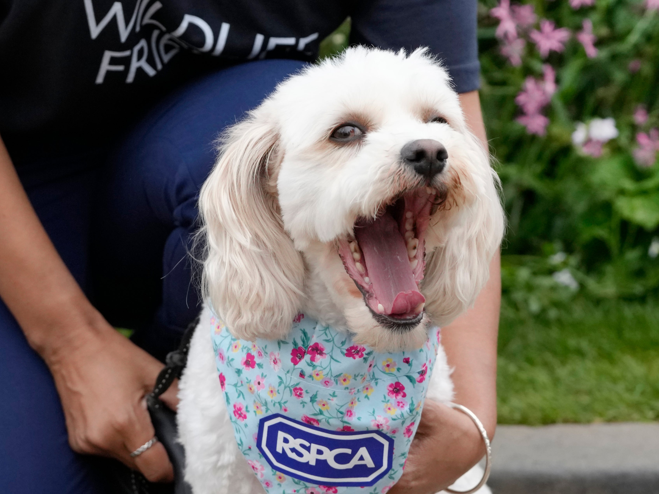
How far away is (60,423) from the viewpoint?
141 cm

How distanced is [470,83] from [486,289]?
19.3 inches

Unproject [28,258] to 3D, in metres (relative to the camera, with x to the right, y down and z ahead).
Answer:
(-0.61, 0.02, 1.34)

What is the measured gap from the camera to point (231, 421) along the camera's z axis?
1.27 meters

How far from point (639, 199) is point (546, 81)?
1.87 feet

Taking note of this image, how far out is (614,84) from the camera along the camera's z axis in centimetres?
255

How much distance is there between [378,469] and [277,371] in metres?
0.27

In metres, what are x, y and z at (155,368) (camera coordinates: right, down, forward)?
(-0.39, 0.27, 1.49)

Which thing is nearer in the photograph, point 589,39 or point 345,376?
point 345,376

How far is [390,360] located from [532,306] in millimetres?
1390

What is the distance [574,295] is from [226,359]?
1759mm

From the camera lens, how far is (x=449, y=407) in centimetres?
138

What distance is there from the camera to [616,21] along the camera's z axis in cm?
251

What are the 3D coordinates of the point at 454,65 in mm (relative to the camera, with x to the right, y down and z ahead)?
(285, -415, 1508)

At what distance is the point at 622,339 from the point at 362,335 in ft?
5.44

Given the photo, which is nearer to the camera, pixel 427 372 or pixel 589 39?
pixel 427 372

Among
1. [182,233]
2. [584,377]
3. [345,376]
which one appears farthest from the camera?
[584,377]

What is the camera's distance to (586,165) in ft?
8.36

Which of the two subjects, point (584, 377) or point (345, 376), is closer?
point (345, 376)

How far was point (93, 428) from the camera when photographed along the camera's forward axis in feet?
4.44

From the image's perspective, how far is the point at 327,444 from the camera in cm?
126

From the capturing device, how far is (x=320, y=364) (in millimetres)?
1237

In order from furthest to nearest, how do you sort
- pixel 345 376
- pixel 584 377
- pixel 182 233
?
pixel 584 377 > pixel 182 233 > pixel 345 376
